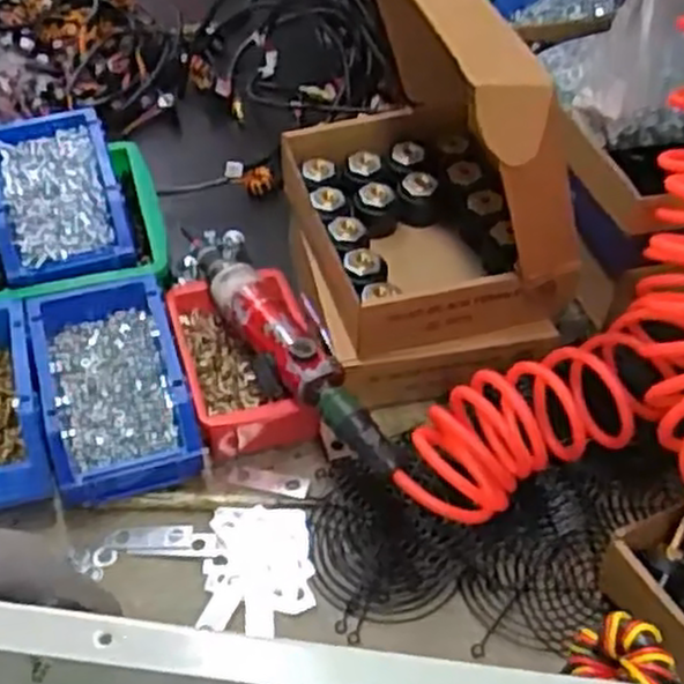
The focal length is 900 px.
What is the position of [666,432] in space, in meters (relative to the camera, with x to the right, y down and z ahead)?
(0.200, 0.056, 0.563)

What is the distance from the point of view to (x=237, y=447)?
2.230 ft

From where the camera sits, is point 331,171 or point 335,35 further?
point 335,35

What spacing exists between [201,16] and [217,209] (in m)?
0.307

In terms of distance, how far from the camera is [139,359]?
67.5cm

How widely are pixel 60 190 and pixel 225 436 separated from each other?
0.245 m

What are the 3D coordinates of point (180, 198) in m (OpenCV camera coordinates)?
(-0.153, -0.137, 0.848)

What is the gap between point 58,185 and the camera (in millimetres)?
725

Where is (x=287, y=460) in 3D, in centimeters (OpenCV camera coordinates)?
(-4.1, 8.9, 66.7)

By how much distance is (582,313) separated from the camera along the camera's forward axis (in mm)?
763

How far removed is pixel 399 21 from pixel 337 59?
25.5 centimetres

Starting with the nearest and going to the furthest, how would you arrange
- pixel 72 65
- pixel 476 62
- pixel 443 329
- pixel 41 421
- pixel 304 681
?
pixel 304 681
pixel 476 62
pixel 41 421
pixel 443 329
pixel 72 65

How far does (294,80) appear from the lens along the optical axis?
0.984 metres

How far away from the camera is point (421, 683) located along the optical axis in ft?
0.800

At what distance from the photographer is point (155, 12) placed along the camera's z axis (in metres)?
1.029

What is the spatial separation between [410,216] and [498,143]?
217 mm

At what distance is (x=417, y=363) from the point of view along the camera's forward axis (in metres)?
0.672

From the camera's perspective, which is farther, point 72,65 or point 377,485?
point 72,65

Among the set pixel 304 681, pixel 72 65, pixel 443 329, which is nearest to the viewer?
pixel 304 681

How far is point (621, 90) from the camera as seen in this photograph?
70.0 cm

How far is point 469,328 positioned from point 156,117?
1.515ft

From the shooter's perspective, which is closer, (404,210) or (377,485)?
(377,485)

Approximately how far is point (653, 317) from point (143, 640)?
471 millimetres
